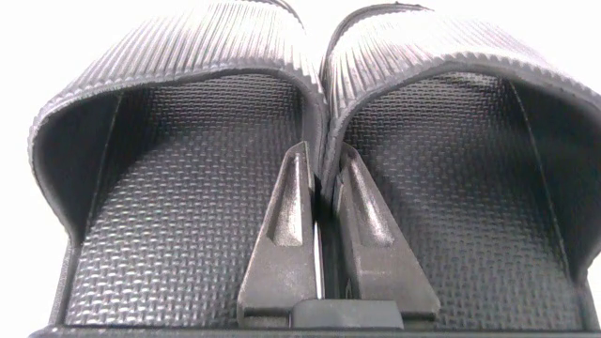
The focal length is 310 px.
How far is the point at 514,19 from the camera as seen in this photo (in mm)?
300

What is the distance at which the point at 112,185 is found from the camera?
0.332 ft

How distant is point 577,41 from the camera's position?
28.7cm
